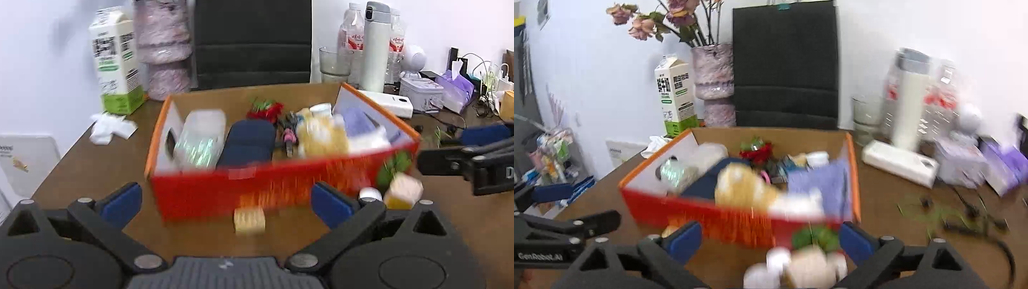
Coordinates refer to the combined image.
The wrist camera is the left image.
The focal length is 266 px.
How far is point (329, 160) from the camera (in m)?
0.26
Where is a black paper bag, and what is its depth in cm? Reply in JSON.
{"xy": [252, 19], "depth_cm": 53.0}
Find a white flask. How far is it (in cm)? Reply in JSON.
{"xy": [375, 48], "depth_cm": 50.9}
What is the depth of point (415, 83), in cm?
49.0
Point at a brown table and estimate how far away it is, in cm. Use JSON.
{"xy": [87, 158], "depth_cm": 40.0}
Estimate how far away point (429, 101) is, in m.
0.48
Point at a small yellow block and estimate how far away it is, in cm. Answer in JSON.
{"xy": [249, 220], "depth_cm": 26.3}
